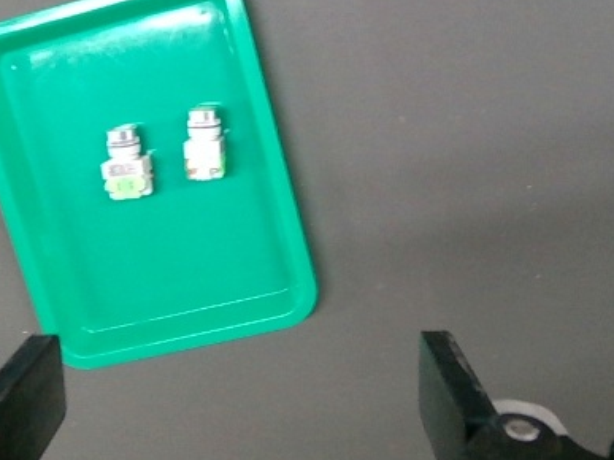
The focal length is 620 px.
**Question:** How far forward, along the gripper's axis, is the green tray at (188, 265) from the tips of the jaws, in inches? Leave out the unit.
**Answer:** 16.6

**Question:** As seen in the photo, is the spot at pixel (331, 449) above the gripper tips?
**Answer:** no

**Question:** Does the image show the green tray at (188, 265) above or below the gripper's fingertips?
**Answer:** above

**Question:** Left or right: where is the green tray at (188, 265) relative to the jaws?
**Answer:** left

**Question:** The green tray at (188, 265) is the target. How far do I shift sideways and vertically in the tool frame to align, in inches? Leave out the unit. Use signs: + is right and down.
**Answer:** -3.2, 3.7

